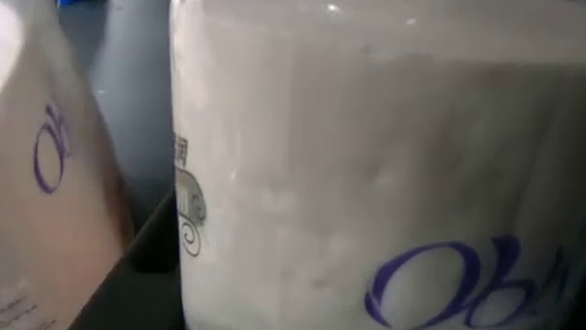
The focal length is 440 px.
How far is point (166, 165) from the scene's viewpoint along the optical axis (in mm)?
325

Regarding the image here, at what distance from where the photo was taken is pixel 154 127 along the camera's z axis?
35.5cm

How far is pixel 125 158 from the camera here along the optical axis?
32.8 centimetres

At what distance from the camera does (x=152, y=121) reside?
36.0 cm

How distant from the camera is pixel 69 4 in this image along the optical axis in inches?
19.49

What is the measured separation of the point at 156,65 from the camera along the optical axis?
419mm
